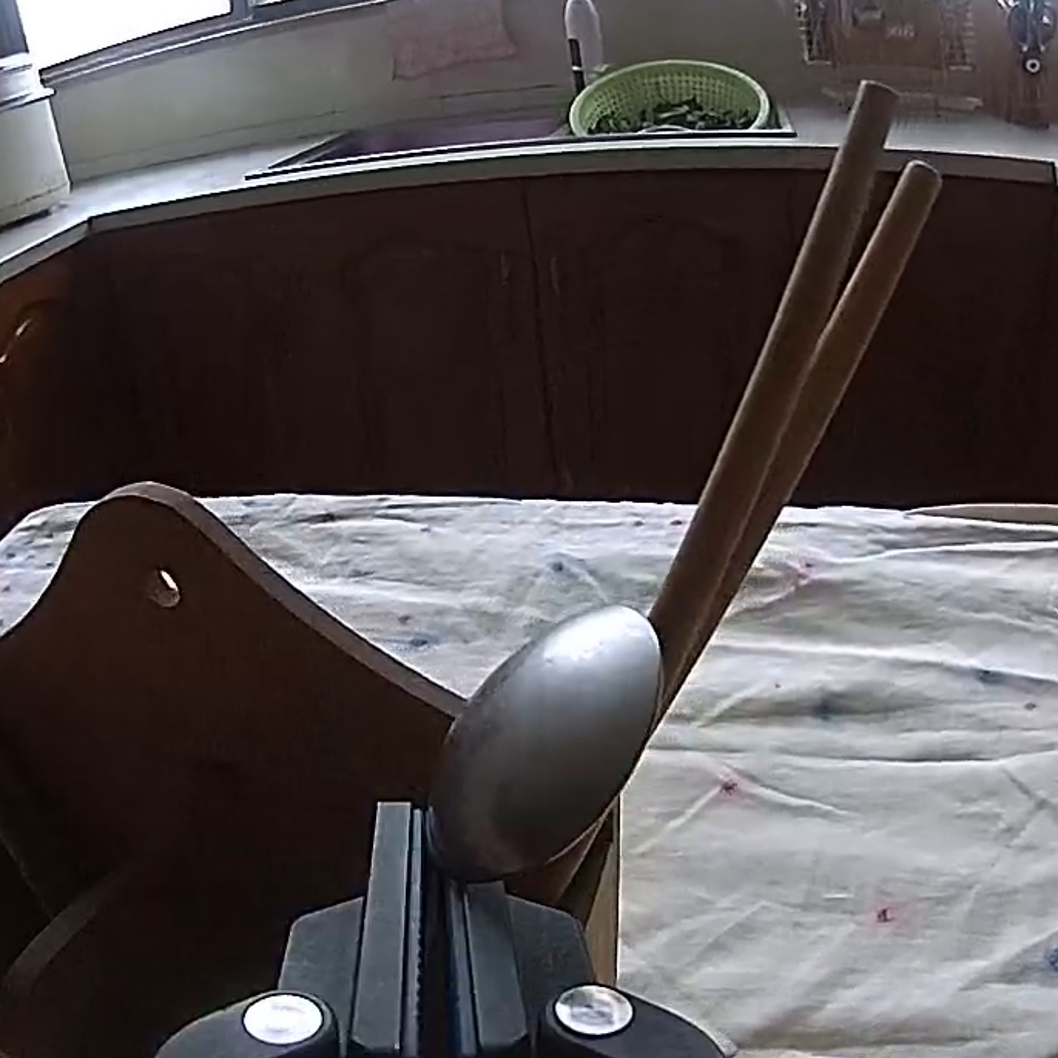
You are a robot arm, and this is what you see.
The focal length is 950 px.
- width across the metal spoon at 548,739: 1.9 cm
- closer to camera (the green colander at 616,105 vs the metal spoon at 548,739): The metal spoon
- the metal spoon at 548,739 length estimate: 3.6 cm
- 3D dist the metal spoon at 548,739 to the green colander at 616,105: 152.9 cm
